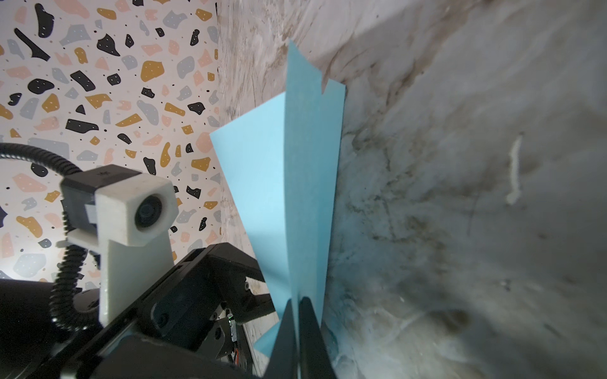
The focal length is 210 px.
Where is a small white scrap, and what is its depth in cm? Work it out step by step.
Position in the image: (513, 196)
Edge pixels: (512, 204), (518, 135)
Size in the image = sqrt((518 - 512)^2 + (204 - 135)^2) = 69 px
Real size: about 1.9 cm
Distance = focal length * real size / size in the image = 210 * 1.9 / 69 = 5.8 cm
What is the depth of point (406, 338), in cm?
9.6
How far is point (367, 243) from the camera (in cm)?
11.5
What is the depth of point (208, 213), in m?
0.677
